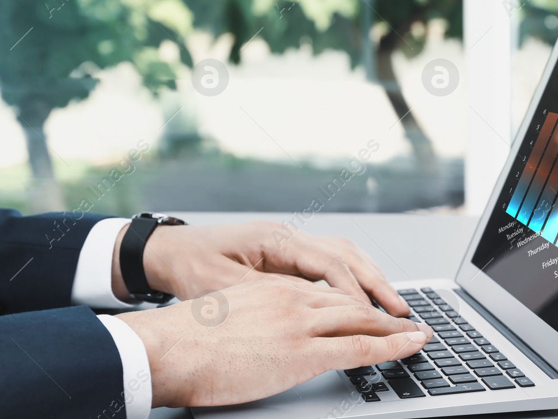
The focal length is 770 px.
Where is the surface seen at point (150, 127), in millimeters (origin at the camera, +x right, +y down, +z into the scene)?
(-559, -358, 3379)

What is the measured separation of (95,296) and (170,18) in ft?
8.08

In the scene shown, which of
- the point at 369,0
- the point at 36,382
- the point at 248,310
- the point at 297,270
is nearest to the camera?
the point at 36,382

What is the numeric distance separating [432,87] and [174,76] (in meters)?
1.11

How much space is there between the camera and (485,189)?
3098 mm

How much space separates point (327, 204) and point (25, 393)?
2868mm

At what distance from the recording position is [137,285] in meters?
1.03

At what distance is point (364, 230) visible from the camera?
4.39 ft

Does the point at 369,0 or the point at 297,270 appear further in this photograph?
the point at 369,0

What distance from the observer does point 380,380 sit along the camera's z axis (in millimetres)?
732

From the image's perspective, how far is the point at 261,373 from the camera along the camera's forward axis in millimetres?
697

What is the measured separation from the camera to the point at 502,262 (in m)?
0.93

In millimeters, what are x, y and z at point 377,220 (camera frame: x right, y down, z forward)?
(180, 20, 1402)

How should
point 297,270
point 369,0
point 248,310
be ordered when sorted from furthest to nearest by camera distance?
point 369,0, point 297,270, point 248,310

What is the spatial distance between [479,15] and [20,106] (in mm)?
1993

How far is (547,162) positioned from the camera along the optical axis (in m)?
0.89

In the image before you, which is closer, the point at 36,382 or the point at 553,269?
the point at 36,382

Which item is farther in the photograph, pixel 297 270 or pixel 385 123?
pixel 385 123

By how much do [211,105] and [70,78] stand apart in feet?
2.05

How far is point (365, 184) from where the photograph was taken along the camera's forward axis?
3.40m

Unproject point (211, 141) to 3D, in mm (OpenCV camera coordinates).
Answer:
(-293, -297, 3380)

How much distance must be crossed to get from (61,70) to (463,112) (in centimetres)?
174

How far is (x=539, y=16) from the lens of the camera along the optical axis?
295cm
